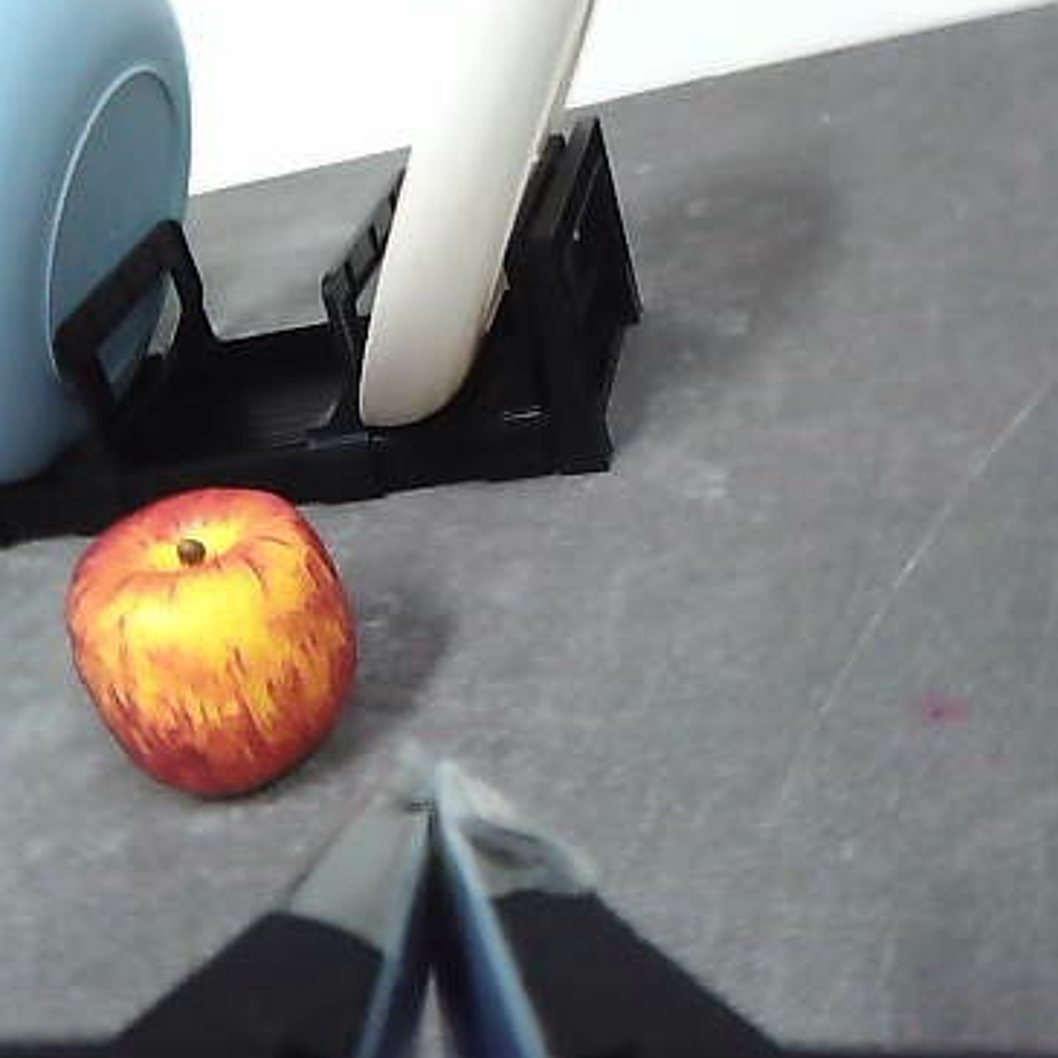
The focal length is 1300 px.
**Question:** How wide must the gripper open to fit around the apple located at (207, 639)? [mm]
**Answer:** 67 mm

**Question:** If I'm looking through this camera, how far away is the blue plate located at (36, 195)? [mm]
**Answer:** 401 mm

**Question:** Calculate the distance from the apple located at (207, 639) to the cream plate located at (485, 143). [mm]
**Answer:** 149 mm

